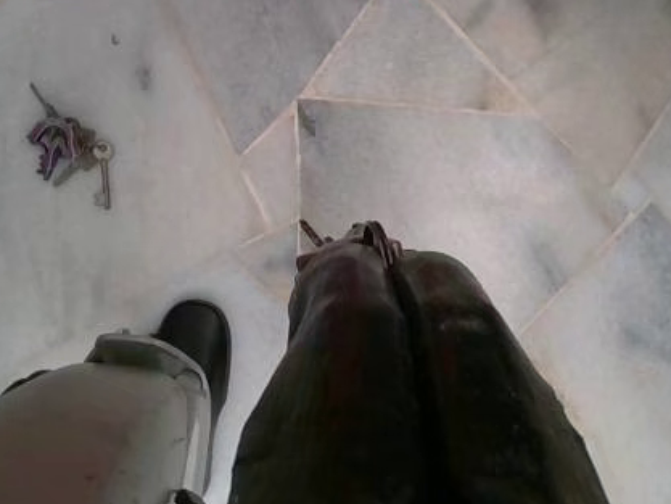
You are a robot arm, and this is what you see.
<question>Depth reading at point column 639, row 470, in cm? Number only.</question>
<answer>67.9</answer>
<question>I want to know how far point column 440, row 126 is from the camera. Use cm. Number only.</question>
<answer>65.1</answer>
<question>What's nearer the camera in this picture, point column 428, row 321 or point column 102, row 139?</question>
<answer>point column 428, row 321</answer>
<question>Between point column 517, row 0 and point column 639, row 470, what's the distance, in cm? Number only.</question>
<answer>50.8</answer>
